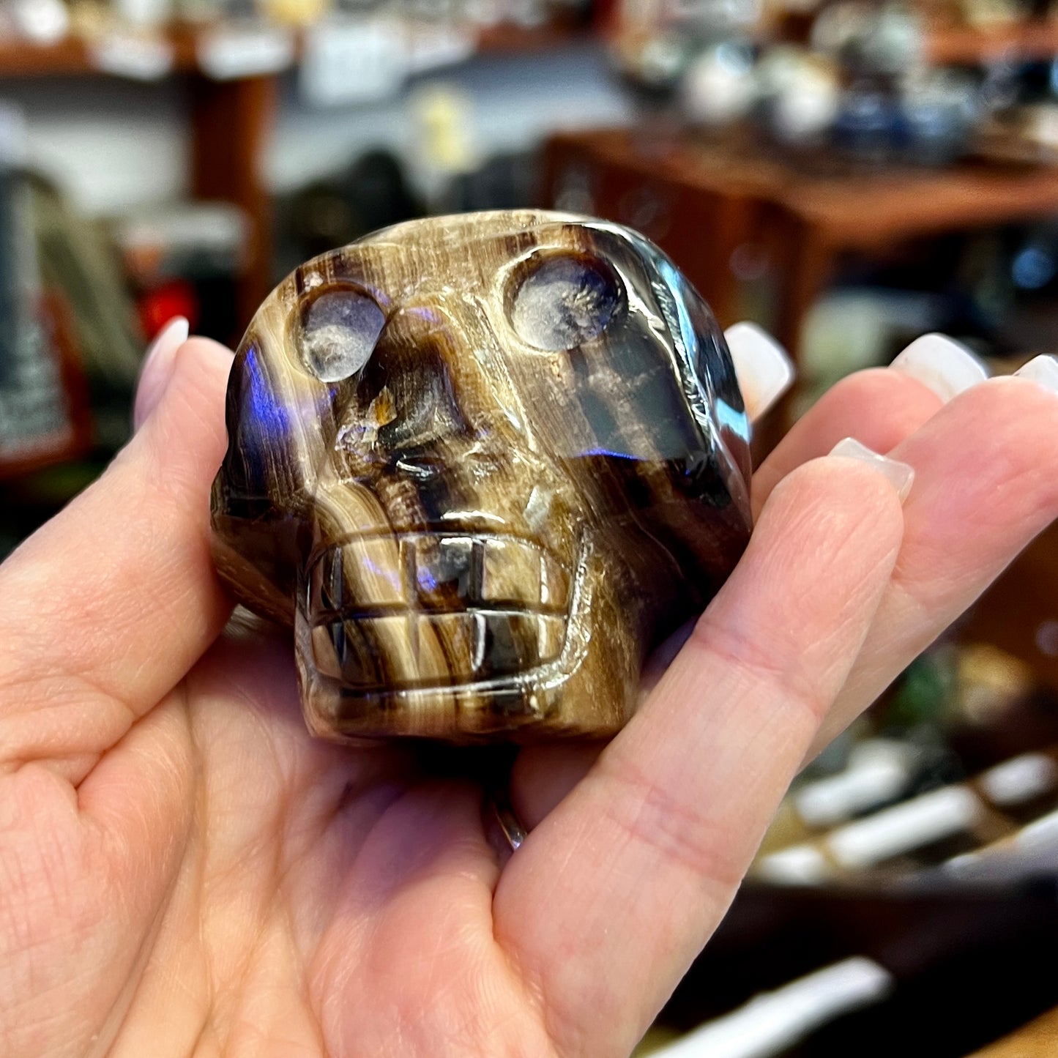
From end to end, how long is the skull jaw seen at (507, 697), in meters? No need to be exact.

Maybe 0.03 m.

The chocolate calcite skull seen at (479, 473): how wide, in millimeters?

Best guess: 55 mm.

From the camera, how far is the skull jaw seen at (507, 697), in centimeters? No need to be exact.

That's 17 cm.

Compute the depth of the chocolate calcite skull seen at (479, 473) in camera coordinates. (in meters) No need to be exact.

Roughly 0.18 m from the viewpoint.

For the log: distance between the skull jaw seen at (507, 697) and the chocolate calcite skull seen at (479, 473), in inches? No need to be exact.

Close to 1 in.

